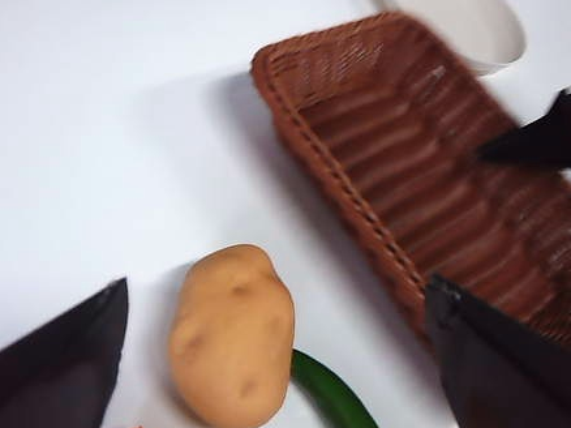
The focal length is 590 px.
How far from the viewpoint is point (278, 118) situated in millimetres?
383

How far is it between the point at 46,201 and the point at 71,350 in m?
0.283

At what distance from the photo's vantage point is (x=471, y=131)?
0.482 meters

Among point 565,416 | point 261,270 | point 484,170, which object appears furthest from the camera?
point 484,170

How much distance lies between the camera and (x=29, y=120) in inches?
15.11

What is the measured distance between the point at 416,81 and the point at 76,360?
0.450 metres

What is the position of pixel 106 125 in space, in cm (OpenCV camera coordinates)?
(-12.4, -6.1, 40.7)

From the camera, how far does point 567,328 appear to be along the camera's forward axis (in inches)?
15.39

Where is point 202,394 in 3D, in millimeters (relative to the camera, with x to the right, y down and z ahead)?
(-40, 86, 289)

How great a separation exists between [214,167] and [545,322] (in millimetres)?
254

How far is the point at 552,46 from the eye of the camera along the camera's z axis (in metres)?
0.770

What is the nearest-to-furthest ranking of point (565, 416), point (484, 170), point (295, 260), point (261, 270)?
1. point (565, 416)
2. point (261, 270)
3. point (295, 260)
4. point (484, 170)

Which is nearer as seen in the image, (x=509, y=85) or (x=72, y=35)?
(x=72, y=35)

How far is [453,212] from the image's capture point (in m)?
0.473

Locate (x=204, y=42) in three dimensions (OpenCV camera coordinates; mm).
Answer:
(-69, -145, 493)

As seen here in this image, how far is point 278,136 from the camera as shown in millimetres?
468

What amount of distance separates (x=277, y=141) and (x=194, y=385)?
0.746ft

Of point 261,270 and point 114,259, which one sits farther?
point 114,259

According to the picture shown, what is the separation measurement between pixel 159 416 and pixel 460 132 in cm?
32.1

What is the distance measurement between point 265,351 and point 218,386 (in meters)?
0.028

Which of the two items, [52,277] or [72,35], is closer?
[52,277]

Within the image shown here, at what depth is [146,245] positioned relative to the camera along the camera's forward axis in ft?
1.225

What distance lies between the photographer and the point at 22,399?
0.088 m
